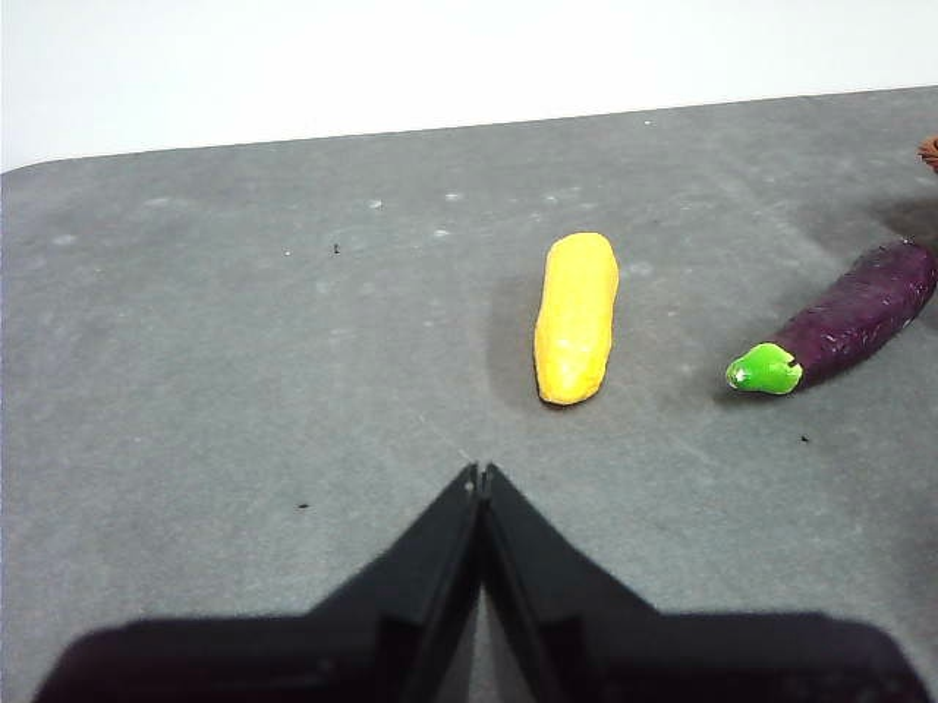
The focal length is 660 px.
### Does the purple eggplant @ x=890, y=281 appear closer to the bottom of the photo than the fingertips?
no

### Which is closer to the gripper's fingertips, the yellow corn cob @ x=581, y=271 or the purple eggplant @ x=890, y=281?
yellow corn cob

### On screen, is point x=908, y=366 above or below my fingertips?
above

